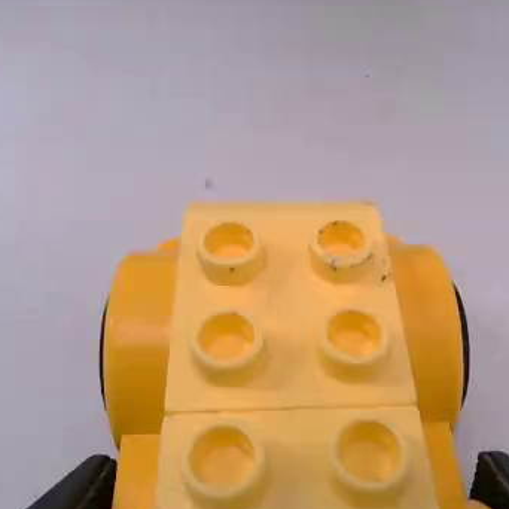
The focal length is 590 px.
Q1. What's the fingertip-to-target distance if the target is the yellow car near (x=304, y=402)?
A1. 3.0 cm

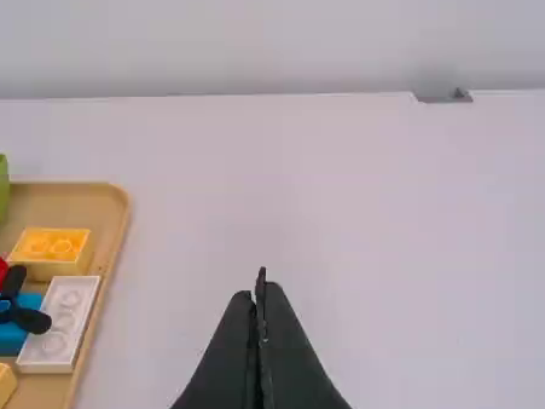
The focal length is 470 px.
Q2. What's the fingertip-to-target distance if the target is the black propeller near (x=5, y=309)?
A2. 24.5 cm

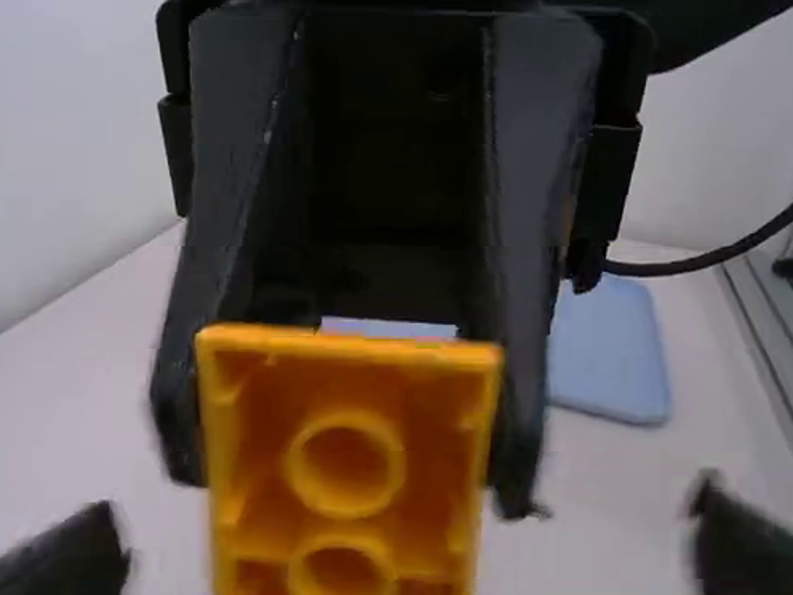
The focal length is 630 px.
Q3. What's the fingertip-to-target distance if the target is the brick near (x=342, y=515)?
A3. 2.8 cm

